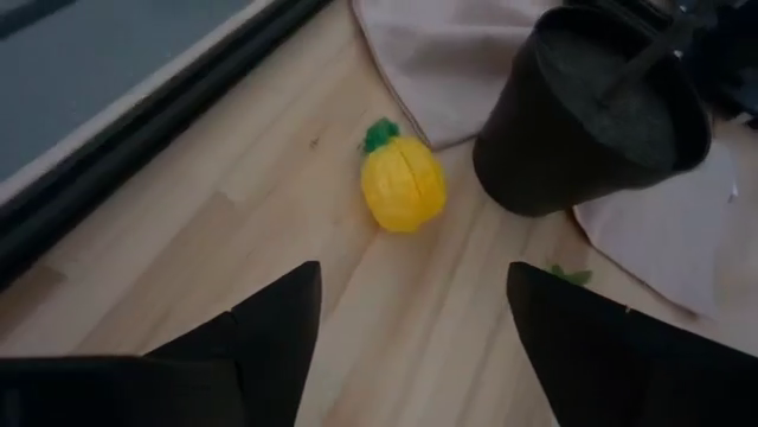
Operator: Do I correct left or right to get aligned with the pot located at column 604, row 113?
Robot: Right, that's it.
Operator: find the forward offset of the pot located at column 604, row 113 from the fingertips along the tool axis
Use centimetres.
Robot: Approximately 12.9 centimetres.
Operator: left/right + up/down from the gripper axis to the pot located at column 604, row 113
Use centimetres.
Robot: Move the gripper 11.7 centimetres to the right and 3.7 centimetres up.
